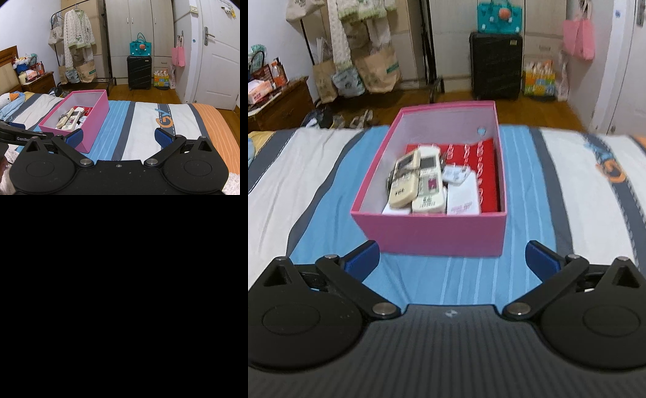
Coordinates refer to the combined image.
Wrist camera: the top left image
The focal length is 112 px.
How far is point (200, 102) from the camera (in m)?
1.185
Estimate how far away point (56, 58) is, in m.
1.665
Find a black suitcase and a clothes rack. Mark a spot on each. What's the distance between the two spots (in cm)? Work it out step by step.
Black suitcase: at (139, 72), depth ~ 156.9 cm
Clothes rack: at (109, 57), depth ~ 170.6 cm
Gap across the image ~ 54.2 cm
Depth gap = 170.6 - 156.9 = 13.7 cm
Straight-line distance = sqrt(gap across the image**2 + depth gap**2) = sqrt(54.2**2 + 13.7**2) = 55.9 cm
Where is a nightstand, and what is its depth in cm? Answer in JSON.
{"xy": [39, 84], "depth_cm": 107.5}
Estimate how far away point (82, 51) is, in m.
1.610
